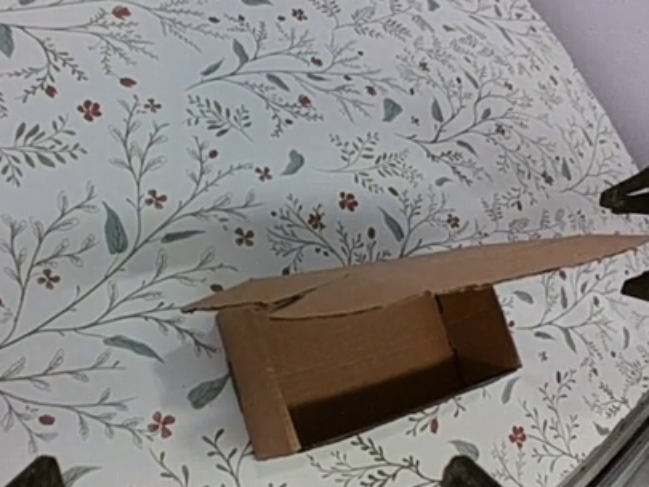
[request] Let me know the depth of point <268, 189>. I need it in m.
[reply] 0.379
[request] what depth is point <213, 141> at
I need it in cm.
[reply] 37.4
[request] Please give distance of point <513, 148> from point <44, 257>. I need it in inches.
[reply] 18.3
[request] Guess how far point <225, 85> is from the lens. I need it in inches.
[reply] 15.8
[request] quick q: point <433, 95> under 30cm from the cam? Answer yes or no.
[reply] No
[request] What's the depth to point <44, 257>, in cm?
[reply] 28.3
